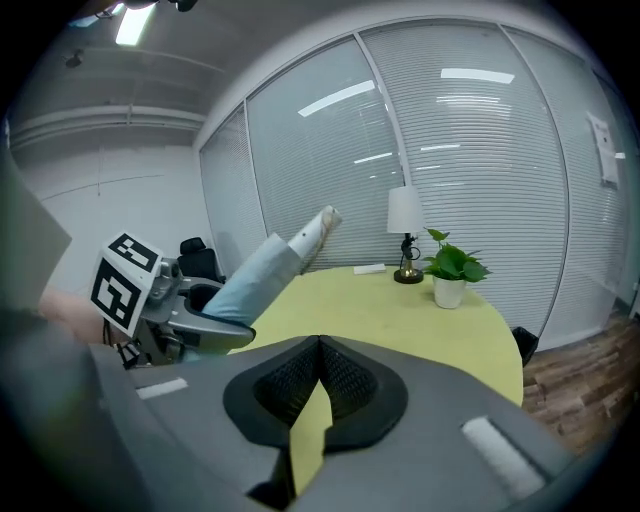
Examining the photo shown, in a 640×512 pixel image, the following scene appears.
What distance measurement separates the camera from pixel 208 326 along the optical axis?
0.399 feet

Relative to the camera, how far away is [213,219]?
162.9 centimetres

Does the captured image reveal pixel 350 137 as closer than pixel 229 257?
Yes

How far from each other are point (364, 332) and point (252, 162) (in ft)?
4.652

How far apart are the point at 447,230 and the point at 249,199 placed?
4.817 ft

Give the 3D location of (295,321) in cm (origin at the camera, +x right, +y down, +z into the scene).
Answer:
(-7.9, 20.1, 45.5)

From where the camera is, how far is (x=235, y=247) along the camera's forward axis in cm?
153.7

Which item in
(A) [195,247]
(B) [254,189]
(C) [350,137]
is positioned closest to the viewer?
(C) [350,137]

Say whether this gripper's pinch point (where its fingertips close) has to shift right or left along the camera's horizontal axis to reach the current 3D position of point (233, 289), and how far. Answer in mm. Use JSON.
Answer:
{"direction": "left", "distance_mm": 84}

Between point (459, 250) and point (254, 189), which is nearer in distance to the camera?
point (459, 250)

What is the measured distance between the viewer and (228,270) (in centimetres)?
176.7

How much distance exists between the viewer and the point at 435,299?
0.386 m

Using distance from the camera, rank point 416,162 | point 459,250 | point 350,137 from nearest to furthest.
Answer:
point 459,250 → point 416,162 → point 350,137

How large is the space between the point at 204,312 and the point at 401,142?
97.8cm

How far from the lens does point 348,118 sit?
68.9 centimetres

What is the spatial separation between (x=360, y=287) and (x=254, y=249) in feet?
3.696

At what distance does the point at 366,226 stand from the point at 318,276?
39.9 cm

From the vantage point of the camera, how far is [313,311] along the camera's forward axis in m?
0.497

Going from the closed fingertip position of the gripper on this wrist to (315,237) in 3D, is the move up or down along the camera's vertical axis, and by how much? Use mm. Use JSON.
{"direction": "up", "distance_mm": 76}

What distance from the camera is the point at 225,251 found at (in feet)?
5.485

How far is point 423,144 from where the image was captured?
1.864 feet

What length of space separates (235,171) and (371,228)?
1.349 m

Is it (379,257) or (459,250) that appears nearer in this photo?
(459,250)

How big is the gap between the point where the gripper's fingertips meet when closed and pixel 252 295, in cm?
7.6

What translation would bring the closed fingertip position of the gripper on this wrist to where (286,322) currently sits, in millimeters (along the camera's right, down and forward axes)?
(-102, 154, 351)

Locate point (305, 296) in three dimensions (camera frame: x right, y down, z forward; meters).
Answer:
(-0.063, 0.161, 0.619)

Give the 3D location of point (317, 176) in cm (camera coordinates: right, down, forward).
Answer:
(-1.9, -51.8, 89.2)
